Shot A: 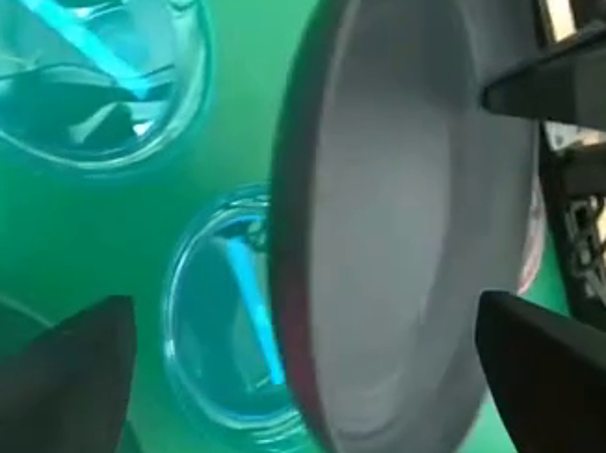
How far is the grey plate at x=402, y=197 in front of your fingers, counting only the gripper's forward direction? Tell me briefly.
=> Around 13.1 cm to go.
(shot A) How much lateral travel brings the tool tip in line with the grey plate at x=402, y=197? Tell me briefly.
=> Looks like 5.1 cm right.
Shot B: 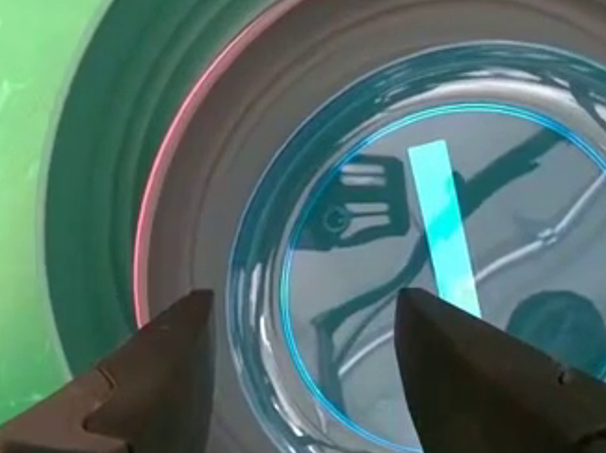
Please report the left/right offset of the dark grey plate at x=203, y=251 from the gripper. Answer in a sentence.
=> It's 2.3 cm left.
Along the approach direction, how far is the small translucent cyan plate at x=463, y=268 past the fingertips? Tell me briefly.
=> About 7.0 cm, forward only.
